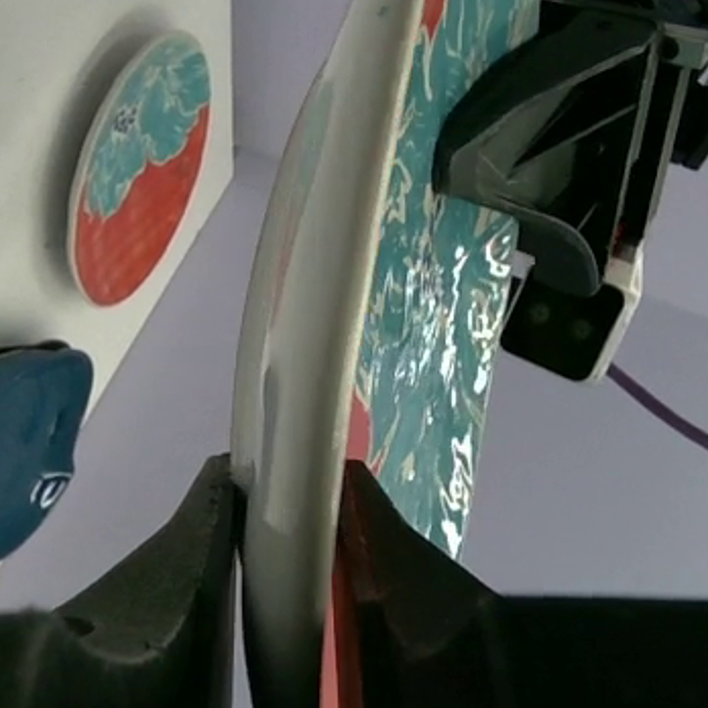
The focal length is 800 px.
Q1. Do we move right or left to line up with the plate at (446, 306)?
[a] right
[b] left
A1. [a] right

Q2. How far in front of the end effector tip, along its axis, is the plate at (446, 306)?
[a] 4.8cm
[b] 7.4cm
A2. [b] 7.4cm

